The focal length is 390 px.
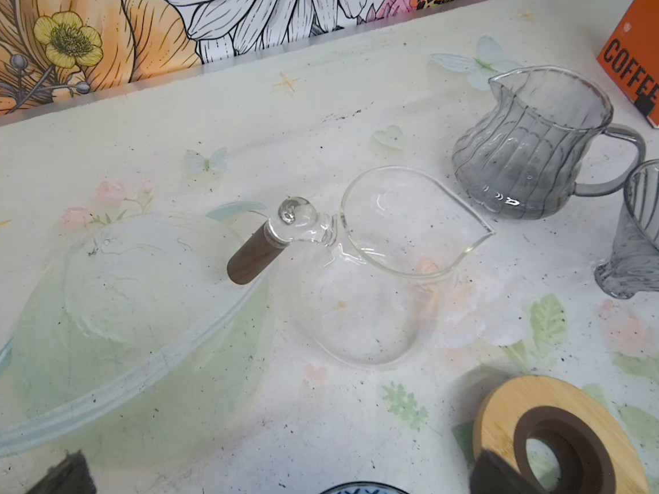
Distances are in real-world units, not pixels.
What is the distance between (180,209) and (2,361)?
17.4 centimetres

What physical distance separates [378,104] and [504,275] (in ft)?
0.73

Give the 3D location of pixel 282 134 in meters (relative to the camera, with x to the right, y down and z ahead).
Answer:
(-0.053, -0.112, 0.410)

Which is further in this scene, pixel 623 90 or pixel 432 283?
pixel 623 90

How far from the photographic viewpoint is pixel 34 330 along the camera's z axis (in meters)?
0.27

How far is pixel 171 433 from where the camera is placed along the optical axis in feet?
0.81

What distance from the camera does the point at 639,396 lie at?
1.037 ft

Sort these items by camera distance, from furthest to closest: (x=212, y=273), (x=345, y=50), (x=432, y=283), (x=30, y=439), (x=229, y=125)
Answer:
1. (x=345, y=50)
2. (x=229, y=125)
3. (x=432, y=283)
4. (x=212, y=273)
5. (x=30, y=439)

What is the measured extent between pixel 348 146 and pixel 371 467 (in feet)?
0.92

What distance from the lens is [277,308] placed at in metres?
0.31

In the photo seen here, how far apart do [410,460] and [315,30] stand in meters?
0.50

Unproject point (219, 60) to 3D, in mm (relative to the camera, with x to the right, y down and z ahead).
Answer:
(-144, -225, 491)

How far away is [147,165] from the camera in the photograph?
363mm

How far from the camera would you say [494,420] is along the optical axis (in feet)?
0.86

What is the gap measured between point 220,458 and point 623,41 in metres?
0.61

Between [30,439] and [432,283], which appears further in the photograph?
[432,283]

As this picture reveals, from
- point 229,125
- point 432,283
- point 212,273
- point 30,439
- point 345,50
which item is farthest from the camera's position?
point 345,50

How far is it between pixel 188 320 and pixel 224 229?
0.278 feet

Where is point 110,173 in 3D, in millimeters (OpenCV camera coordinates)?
(-212, -66, 352)

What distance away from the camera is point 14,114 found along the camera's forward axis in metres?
0.39

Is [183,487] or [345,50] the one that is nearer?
[183,487]

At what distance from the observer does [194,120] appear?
0.41 m

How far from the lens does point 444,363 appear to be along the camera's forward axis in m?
0.30
